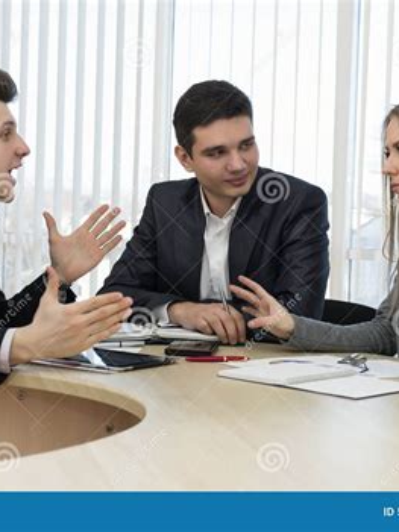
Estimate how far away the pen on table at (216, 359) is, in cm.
226.2
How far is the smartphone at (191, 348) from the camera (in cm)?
233.0
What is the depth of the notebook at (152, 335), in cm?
256.6
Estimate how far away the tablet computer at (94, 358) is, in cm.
214.6
